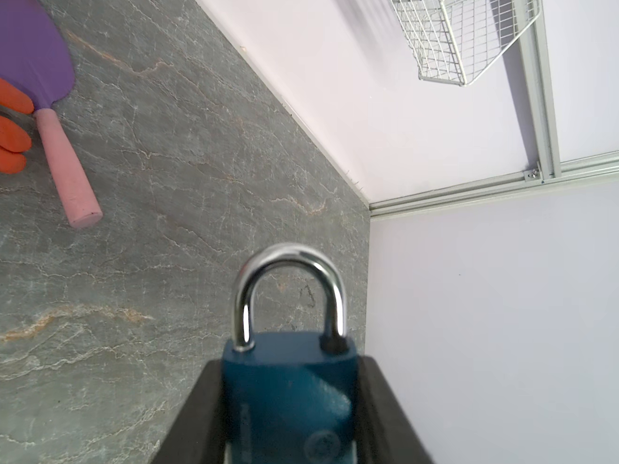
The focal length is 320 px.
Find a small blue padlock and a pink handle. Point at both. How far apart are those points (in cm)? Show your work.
Small blue padlock: at (288, 374), depth ≈ 8.2 cm
Pink handle: at (69, 176), depth ≈ 27.1 cm
Difference in the image plane ≈ 19.5 cm
Depth difference = 27.1 − 8.2 = 18.9 cm
Straight-line distance = √(difference in the image plane² + depth difference²) = √(19.5² + 18.9²) = 27.2 cm
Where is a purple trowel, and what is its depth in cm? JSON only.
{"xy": [19, 47], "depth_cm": 27.8}
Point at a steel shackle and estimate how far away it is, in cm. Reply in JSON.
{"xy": [285, 253], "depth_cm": 8.4}
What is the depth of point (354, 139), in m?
0.709
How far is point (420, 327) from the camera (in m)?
0.688
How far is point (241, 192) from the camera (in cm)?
47.8
